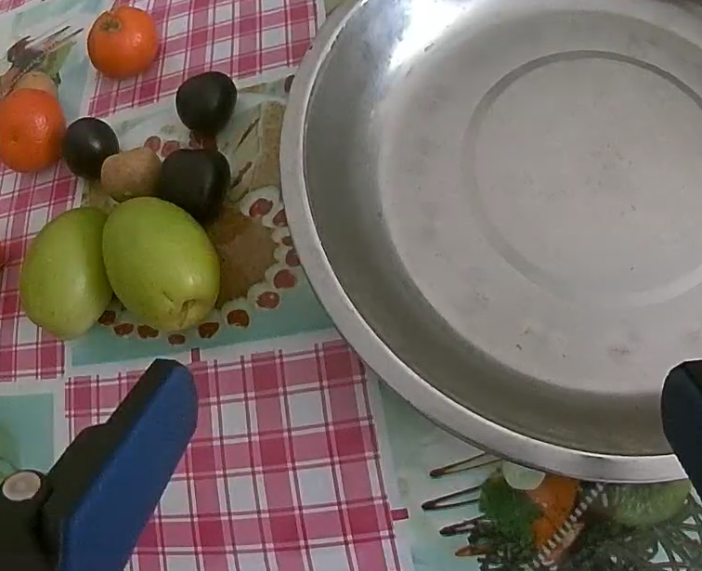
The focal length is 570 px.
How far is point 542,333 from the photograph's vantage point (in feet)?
0.59

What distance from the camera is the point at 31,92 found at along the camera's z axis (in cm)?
22.5

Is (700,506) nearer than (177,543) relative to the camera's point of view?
Yes

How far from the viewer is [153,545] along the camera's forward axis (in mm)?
179

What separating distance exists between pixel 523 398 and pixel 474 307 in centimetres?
3.6

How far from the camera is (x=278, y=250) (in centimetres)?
21.0

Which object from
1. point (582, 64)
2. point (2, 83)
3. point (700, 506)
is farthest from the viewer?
point (2, 83)

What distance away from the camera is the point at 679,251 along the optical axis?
18.0cm

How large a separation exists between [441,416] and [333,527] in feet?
0.19

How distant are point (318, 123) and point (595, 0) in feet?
0.47

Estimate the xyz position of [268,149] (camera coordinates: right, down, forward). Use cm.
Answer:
(-3.4, -5.5, 22.6)

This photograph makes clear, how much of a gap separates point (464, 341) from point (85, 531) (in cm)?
13.7

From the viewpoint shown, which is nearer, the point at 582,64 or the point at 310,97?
the point at 310,97

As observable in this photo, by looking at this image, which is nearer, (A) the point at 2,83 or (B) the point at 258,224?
(B) the point at 258,224

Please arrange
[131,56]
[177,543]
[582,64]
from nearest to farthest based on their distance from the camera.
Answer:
1. [177,543]
2. [582,64]
3. [131,56]

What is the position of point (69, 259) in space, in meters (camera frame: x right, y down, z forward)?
(-0.102, -0.006, 0.189)

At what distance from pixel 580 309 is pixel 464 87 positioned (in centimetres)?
10.1

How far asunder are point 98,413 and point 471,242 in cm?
15.4

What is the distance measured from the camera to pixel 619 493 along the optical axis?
0.16m

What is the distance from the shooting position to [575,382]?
17.3cm

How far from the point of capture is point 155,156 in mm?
217

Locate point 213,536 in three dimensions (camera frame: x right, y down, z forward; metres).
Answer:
(-0.048, 0.086, 0.177)

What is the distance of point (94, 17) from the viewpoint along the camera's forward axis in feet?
0.92
